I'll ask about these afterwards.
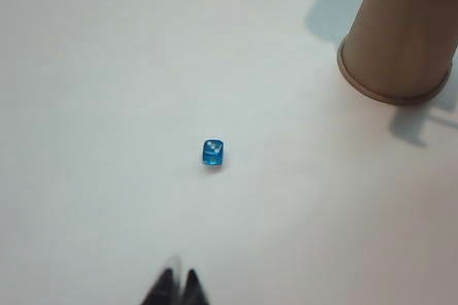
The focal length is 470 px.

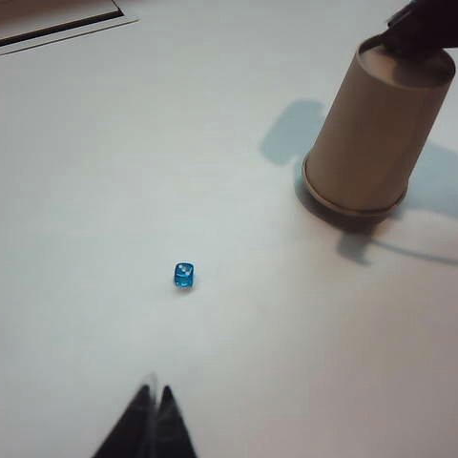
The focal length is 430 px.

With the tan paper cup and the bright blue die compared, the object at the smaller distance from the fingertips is the bright blue die.
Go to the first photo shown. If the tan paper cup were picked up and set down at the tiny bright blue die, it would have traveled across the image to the left.
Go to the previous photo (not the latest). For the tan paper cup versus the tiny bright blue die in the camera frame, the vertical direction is up.
